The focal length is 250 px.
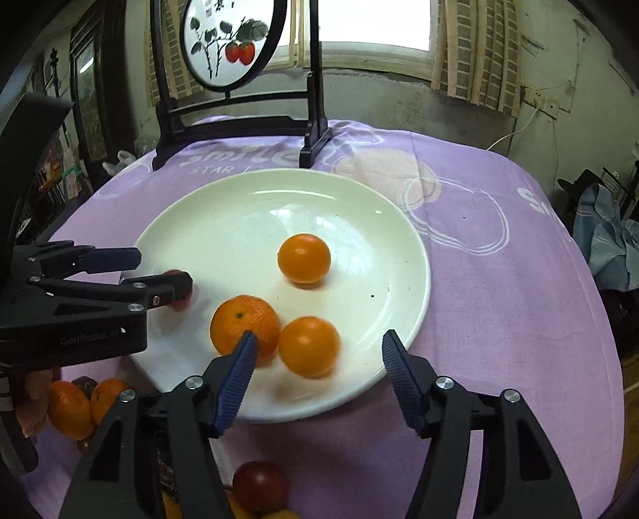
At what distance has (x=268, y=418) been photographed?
0.103 meters

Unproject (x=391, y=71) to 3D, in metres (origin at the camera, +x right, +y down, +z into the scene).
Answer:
(0.267, -0.753, 0.665)

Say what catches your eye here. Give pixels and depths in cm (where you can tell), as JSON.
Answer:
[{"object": "rough-skinned orange", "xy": [245, 323]}, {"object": "smooth orange fruit", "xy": [310, 346], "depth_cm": 12.7}, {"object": "white plate", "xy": [224, 216], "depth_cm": 25.0}, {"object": "black framed round screen", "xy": [236, 44]}]

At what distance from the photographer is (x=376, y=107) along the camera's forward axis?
80.6cm

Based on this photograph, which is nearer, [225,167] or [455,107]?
[225,167]

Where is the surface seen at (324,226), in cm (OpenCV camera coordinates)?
(0.4, -4.5, 24.0)

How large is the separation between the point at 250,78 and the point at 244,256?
0.309m

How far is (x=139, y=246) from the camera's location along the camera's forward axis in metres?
0.182

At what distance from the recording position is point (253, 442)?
0.389 ft

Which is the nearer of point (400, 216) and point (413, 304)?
point (413, 304)

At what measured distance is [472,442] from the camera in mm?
107

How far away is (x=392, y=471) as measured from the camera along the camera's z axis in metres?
0.104

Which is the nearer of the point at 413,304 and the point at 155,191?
the point at 413,304

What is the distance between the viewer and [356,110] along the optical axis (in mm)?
839

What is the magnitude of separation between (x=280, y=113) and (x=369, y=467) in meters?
1.160

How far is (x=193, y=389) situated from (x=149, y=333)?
115 millimetres

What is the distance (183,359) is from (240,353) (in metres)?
0.083

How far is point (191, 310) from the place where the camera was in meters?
0.174
